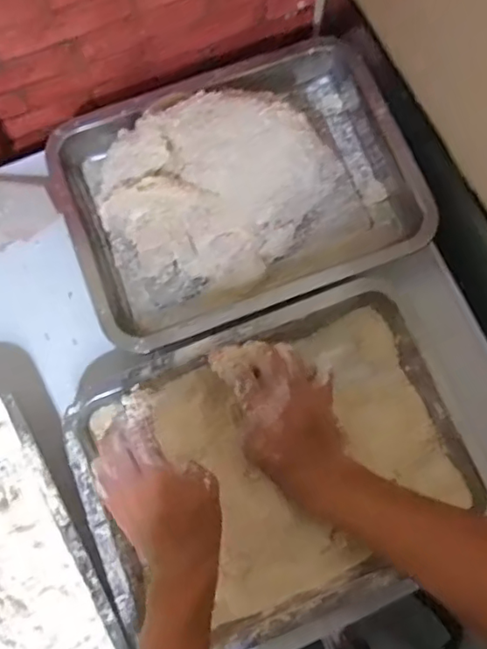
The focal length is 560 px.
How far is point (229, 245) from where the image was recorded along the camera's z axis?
532 millimetres

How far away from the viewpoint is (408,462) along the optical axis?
535 millimetres

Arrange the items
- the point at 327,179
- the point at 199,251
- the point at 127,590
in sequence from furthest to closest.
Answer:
the point at 327,179, the point at 199,251, the point at 127,590

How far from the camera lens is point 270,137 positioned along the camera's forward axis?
510 mm

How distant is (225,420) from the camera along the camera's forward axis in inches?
21.54

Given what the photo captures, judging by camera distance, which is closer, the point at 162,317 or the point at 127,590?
the point at 127,590

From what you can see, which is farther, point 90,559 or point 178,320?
point 178,320

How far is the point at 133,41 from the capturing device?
0.618 meters

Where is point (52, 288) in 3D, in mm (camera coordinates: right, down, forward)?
(-200, -38, 594)

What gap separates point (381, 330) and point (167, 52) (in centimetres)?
40.0

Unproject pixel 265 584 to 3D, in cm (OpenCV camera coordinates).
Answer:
(2.0, 23.2, 50.0)

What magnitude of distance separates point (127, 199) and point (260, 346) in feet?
0.587

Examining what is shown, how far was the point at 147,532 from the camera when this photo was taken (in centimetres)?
43.1

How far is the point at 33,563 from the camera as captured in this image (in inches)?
20.40

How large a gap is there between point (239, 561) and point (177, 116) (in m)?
0.411

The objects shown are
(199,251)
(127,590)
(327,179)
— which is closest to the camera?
(127,590)

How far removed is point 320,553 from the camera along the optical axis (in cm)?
50.9

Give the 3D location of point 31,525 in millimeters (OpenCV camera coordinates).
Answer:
(-195, 185, 520)

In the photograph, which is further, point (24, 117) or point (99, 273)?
point (24, 117)

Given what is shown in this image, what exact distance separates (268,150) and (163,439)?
290 millimetres

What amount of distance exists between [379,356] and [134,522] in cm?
28.2

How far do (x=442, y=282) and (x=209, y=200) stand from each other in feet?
0.852

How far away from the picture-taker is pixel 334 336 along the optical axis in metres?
0.563
